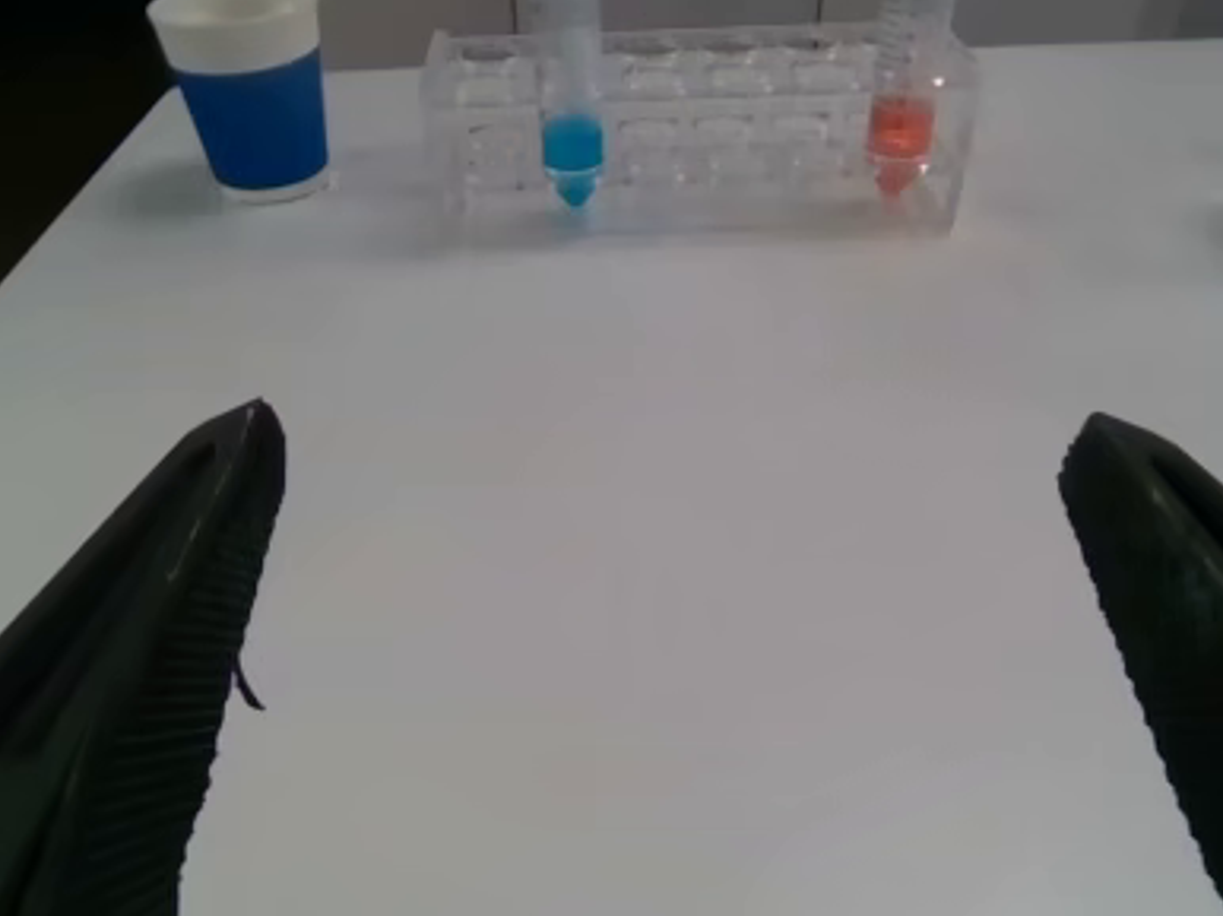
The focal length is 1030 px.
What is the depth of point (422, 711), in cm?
27.8
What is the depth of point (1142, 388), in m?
0.374
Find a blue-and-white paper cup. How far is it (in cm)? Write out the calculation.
Position in the image: (239, 33)
Edges: (184, 94), (320, 83)
Size in pixels = √((320 − 184)² + (94 − 83)²) = 136 px
Real size ≈ 6.3 cm
Depth = focal length × real size ÷ size in pixels = 1030 × 6.3 ÷ 136 = 47.7 cm
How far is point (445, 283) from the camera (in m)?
0.450
